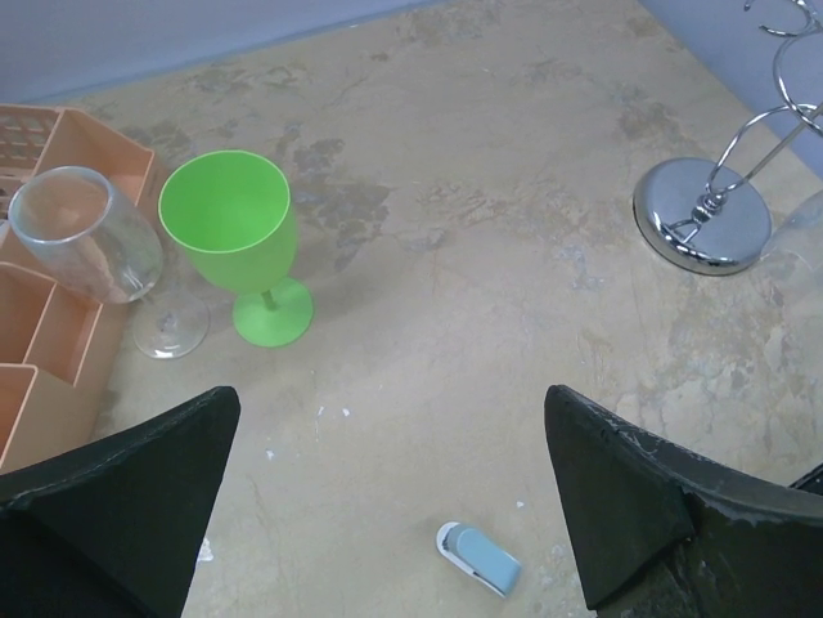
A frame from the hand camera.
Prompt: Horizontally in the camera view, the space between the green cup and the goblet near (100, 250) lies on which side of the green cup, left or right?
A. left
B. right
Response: A

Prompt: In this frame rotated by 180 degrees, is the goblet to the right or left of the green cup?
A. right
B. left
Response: A

